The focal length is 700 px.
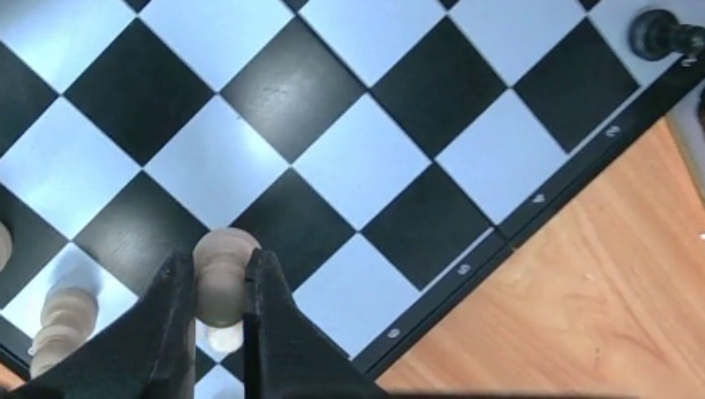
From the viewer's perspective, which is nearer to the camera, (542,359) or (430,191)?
(430,191)

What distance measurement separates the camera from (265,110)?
0.669ft

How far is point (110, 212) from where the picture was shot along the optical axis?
201 mm

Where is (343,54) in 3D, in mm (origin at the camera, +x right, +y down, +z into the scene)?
(-3, -43, 205)

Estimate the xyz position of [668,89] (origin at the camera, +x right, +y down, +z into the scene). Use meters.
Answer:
(0.099, -0.035, 0.236)

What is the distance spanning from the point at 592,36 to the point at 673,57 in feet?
0.10

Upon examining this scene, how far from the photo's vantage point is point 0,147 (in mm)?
187

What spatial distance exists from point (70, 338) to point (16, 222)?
40 millimetres

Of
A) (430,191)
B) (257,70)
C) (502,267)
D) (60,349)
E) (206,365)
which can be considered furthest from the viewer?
(502,267)

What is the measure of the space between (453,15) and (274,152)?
0.219 ft

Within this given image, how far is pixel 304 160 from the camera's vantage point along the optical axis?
21.2 cm

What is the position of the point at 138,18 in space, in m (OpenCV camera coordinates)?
(-0.060, -0.051, 0.186)

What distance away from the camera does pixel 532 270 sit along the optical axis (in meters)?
0.26

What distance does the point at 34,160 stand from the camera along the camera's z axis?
0.19 metres

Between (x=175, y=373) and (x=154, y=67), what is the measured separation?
129 mm

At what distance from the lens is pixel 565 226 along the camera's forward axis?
0.26m

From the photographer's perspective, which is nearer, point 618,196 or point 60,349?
point 60,349

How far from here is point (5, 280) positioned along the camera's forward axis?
0.654 feet

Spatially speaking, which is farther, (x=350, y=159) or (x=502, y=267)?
(x=502, y=267)

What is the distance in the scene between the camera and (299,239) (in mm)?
220

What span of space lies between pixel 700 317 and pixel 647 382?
32 mm

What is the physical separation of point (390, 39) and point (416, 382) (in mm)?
130

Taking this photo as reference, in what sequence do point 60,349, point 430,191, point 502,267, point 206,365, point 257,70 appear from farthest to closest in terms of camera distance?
point 502,267, point 430,191, point 257,70, point 60,349, point 206,365
